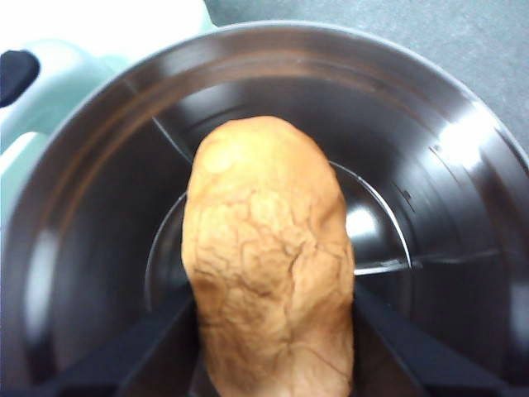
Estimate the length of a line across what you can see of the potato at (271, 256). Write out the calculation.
Physical size ~ 4.6 cm
Edges: (182, 256), (353, 256)
Size in the image = 353 - 182 = 171 px
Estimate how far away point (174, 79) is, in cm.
12.2
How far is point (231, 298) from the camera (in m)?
0.091
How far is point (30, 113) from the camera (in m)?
0.131
